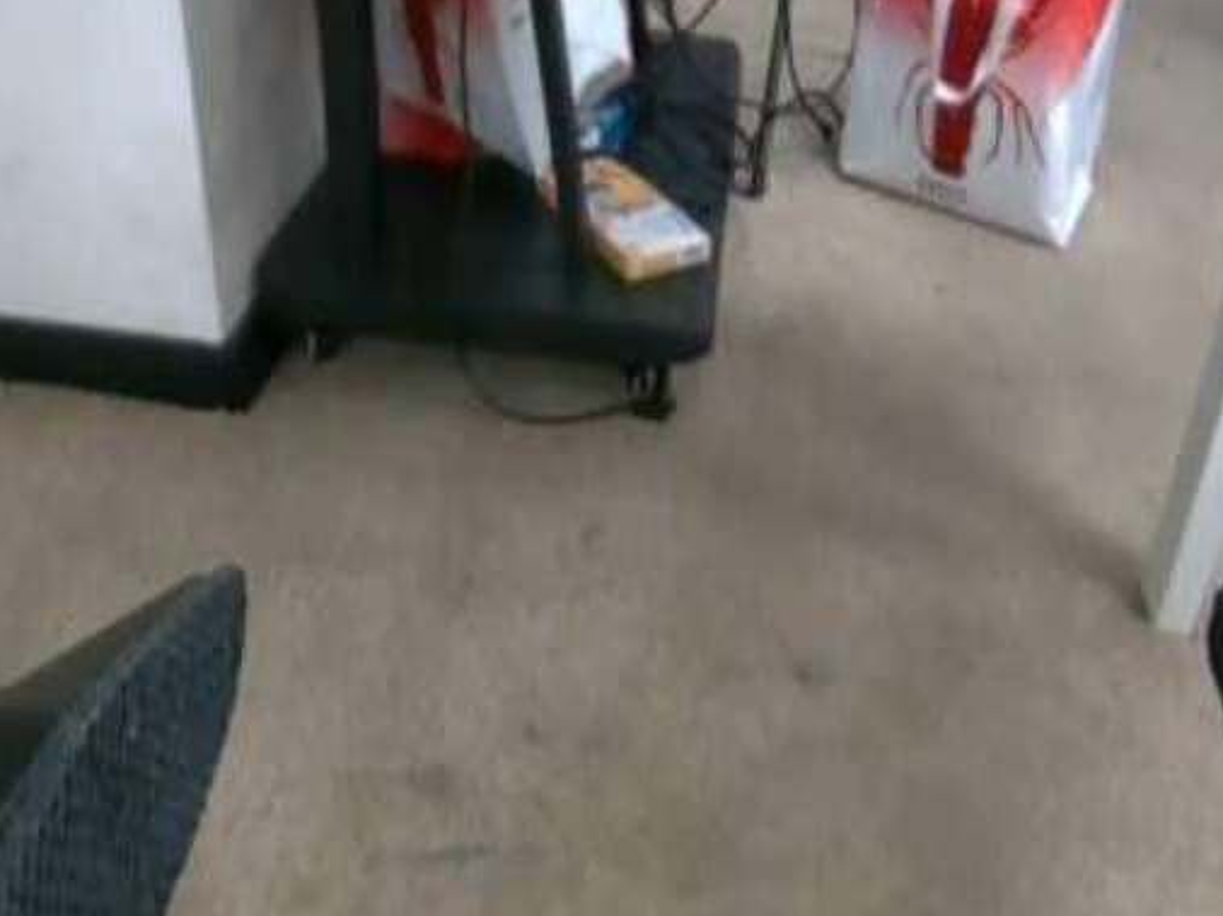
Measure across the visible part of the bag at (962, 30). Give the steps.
Real size ≈ 28.3 cm
Edge pixels: (865, 13), (1113, 57)
Apparent size = √((1113 - 865)² + (57 - 13)²) = 252 px
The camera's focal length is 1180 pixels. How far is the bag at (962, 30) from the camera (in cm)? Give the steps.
Depth = focal length × real size / apparent size = 1180 × 28.3 / 252 = 132.5 cm
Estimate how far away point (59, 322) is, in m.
1.029
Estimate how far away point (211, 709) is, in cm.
10.9
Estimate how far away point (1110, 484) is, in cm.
106.0
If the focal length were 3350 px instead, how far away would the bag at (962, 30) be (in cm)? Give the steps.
Depth = focal length × real size / apparent size = 3350 × 28.3 / 252 = 376.2 cm
